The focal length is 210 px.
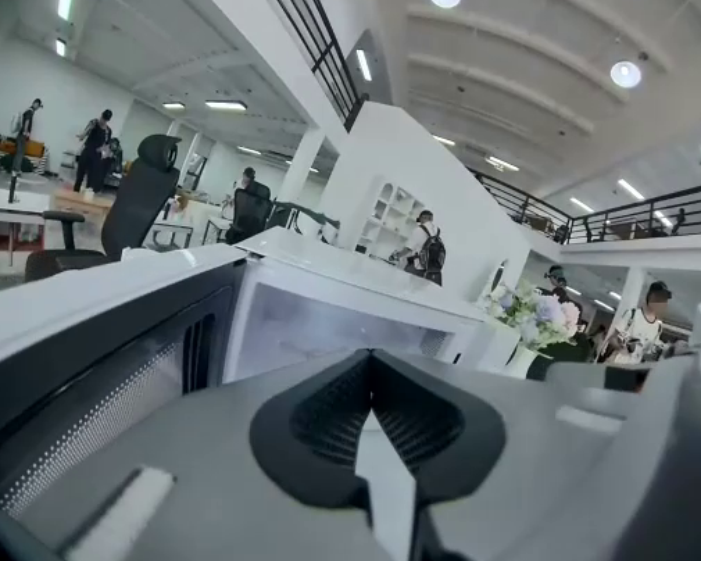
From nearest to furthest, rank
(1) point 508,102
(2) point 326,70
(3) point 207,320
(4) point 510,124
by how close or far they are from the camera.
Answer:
(3) point 207,320 → (2) point 326,70 → (1) point 508,102 → (4) point 510,124

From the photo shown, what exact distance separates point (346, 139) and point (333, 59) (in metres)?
1.485

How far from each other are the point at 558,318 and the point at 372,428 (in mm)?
443

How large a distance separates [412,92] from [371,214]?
5.387 metres

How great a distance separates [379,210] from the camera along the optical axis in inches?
113.44

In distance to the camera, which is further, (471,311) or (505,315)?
(505,315)

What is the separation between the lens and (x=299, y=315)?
1.744 feet

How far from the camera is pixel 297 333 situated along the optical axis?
487 millimetres

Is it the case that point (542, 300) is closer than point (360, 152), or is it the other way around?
point (542, 300)

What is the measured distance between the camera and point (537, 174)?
491.9cm

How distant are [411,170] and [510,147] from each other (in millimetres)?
4741

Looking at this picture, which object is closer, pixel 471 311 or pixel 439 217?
pixel 471 311

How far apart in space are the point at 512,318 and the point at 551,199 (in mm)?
8400

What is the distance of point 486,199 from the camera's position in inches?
118.75

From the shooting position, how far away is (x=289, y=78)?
1852mm

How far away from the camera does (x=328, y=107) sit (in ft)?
8.671

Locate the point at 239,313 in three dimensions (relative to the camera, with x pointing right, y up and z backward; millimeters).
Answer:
(-121, -37, -222)

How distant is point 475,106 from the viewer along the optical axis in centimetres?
408.8

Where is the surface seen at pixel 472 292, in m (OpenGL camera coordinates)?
(2.084, -0.247, -3.277)

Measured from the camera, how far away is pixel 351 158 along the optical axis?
11.634 ft

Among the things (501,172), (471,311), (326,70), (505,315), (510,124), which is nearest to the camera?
(471,311)

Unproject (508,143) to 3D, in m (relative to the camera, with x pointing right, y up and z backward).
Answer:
(4.874, 4.158, -4.598)

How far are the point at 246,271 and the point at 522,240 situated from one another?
13.797ft
